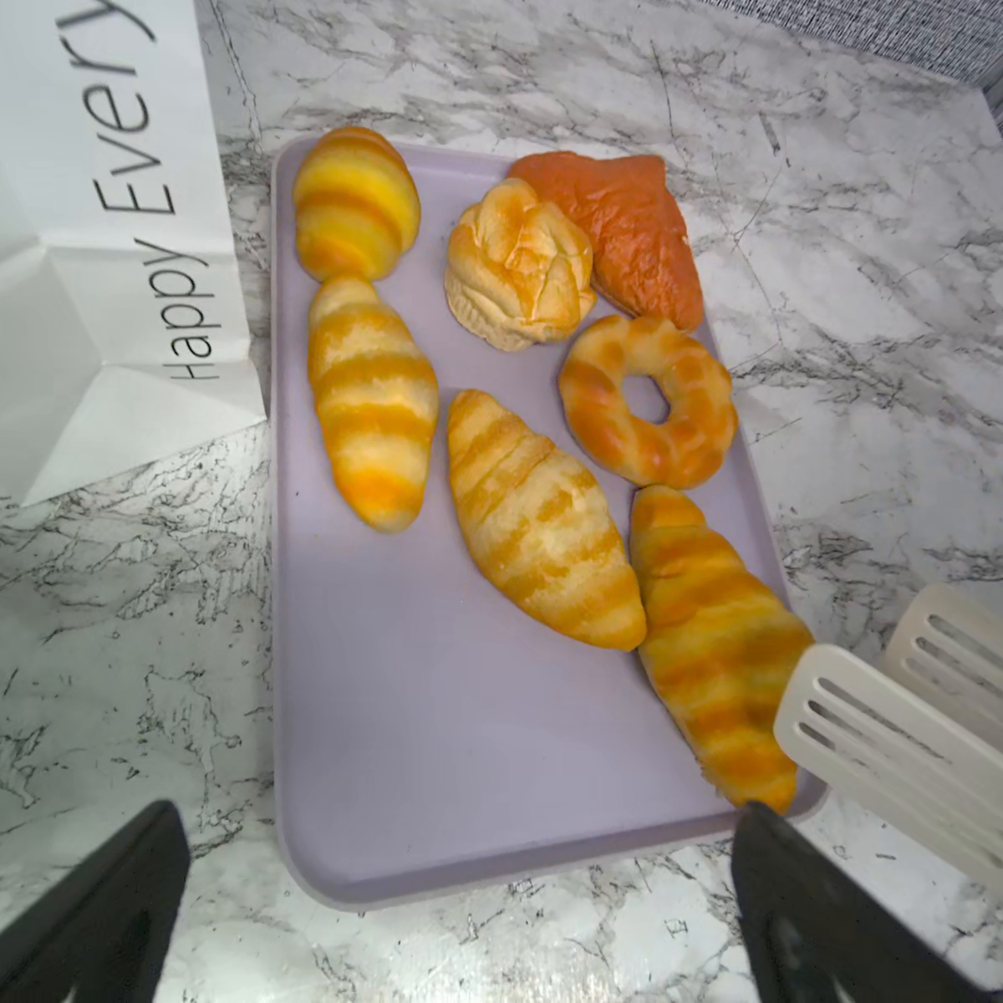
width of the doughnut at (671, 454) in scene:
4.0 in
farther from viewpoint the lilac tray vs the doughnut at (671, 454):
the doughnut
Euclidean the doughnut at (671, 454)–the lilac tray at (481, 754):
6.9 in
